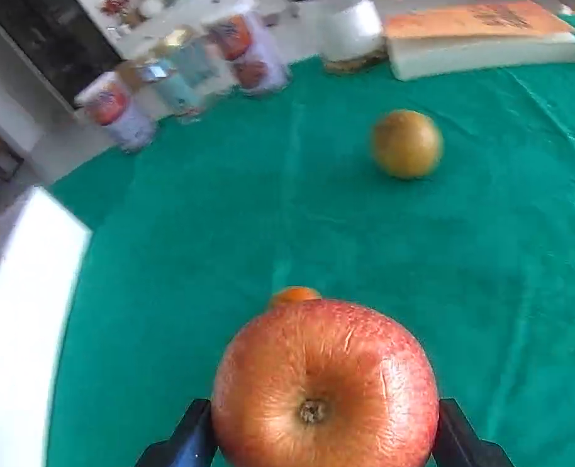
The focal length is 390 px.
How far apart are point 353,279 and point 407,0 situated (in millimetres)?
2086

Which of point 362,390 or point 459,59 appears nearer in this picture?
point 362,390

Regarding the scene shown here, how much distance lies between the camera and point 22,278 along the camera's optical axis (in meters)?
0.34

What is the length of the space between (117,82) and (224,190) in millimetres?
276

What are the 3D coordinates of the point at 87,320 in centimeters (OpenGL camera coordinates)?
(-20.7, -8.0, -35.3)

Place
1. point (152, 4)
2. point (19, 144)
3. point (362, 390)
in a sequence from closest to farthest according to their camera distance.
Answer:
point (362, 390)
point (152, 4)
point (19, 144)

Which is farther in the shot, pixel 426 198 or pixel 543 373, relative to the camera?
pixel 426 198

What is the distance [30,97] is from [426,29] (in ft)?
14.29

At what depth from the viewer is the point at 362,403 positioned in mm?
78

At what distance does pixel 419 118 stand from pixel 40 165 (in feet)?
11.95

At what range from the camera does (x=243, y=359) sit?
89 millimetres

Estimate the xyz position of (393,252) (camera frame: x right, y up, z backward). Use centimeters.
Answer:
(6.9, -1.2, -24.7)

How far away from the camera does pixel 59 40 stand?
2581mm

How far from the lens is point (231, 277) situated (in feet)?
0.97

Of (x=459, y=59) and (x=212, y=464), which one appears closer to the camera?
(x=212, y=464)

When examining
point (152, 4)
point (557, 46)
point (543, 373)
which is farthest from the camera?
point (152, 4)

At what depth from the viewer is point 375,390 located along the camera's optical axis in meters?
0.08

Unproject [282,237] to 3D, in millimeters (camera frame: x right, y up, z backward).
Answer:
(-4, -3, -297)

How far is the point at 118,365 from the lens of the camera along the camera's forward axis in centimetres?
29.5

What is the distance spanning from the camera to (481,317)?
19.5 cm

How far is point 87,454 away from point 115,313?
0.13 meters

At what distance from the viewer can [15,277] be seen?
0.33m

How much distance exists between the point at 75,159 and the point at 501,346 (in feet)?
9.58
